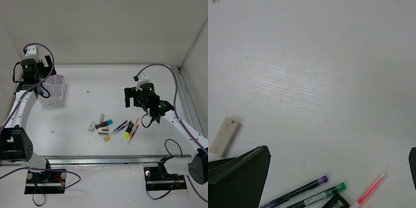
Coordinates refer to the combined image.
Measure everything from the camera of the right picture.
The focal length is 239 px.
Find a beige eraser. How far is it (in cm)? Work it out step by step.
Pixel: (225, 136)
Edges: (215, 155), (233, 119)
Span in the image = sqrt((233 - 215)**2 + (155 - 119)**2) = 40 px
Real span ~ 5.5 cm
Distance from the camera = focal length * real span / span in the image = 239 * 5.5 / 40 = 32.9 cm
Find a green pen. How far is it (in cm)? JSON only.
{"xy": [307, 201], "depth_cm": 31.4}
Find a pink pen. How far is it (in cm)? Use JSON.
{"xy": [361, 201], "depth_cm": 31.4}
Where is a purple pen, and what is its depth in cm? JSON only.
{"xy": [295, 193], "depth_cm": 31.8}
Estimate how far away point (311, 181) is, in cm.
32.3
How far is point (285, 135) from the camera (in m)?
0.335
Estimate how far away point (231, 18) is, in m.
0.366
